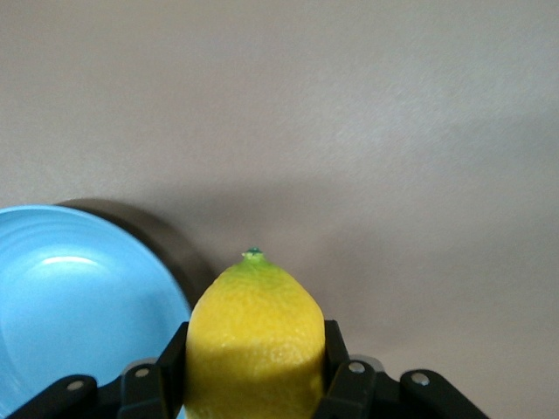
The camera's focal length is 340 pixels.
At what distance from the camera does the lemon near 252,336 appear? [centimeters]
11.5 centimeters

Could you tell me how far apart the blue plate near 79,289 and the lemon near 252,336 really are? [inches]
6.8 inches

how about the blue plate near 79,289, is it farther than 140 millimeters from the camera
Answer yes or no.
yes

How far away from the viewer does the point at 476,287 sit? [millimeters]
222 millimeters

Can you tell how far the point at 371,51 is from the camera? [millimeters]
208 millimeters

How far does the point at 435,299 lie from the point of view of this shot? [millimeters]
225 millimeters

